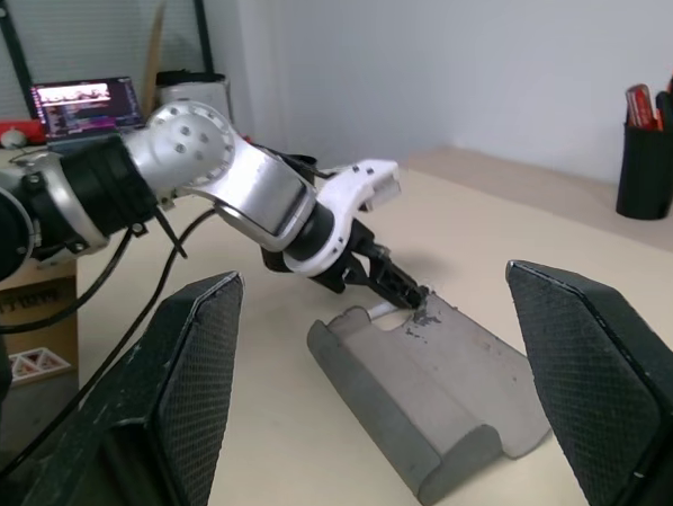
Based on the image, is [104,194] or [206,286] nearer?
[206,286]

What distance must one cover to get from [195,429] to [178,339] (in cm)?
1.5

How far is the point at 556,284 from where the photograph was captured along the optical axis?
8.2cm

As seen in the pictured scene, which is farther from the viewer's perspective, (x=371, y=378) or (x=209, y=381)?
(x=371, y=378)

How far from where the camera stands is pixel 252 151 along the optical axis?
30.7cm

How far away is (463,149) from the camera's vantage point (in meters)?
0.97

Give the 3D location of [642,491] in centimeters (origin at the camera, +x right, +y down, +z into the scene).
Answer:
(4.3, 3.4, 6.2)

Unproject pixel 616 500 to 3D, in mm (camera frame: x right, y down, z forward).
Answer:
(42, 37, 66)

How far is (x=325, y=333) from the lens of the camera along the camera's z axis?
1.099 ft

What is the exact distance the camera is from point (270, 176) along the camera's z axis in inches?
12.18

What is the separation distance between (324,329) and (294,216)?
0.09 meters

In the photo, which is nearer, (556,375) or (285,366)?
(556,375)

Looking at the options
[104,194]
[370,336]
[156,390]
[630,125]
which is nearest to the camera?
[156,390]

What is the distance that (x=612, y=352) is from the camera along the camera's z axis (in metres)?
0.07

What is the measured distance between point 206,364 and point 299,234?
266mm

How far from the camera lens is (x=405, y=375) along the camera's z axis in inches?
12.69

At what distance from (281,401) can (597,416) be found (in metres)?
0.27

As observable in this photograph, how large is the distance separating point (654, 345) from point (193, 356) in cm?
6.9

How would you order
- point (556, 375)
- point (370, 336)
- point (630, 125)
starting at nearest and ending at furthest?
point (556, 375) < point (370, 336) < point (630, 125)

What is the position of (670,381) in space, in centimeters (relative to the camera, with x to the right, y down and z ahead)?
(4.5, 1.7, 6.0)

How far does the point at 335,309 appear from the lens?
1.386 feet

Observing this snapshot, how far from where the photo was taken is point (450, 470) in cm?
23.7

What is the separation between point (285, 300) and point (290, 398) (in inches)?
5.33
